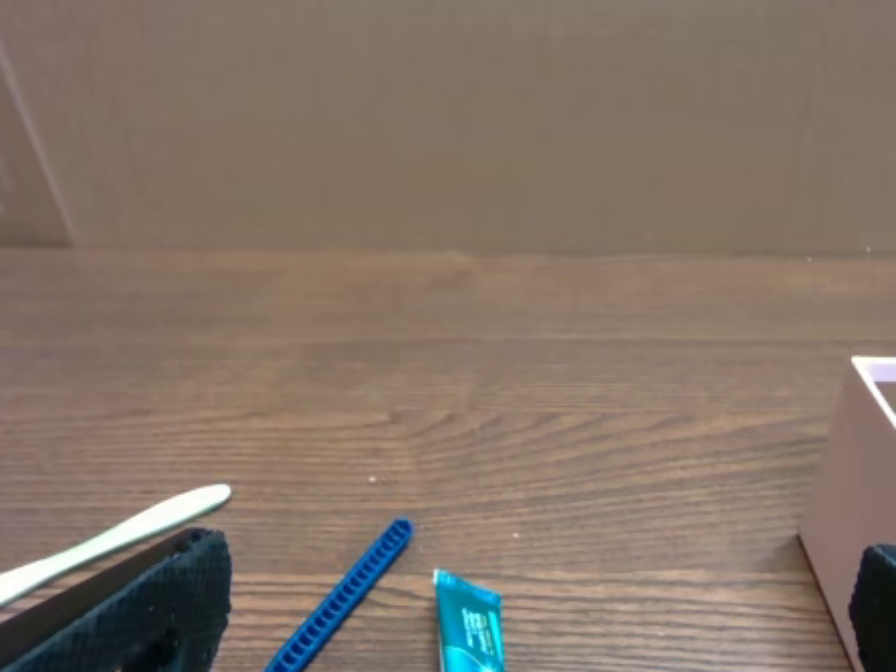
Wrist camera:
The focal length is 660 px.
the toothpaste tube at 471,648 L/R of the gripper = left
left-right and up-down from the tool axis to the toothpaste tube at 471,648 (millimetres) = left by 25, down by 141
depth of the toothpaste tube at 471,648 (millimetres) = 245
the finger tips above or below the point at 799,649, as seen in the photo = above
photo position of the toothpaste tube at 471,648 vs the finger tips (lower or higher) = lower
